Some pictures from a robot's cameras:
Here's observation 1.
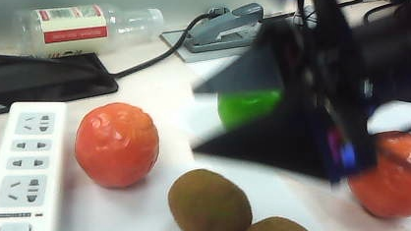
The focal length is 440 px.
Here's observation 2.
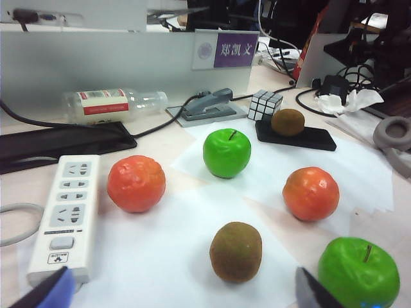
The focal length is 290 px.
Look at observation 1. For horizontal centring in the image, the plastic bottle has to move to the right.
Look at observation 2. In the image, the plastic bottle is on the left.
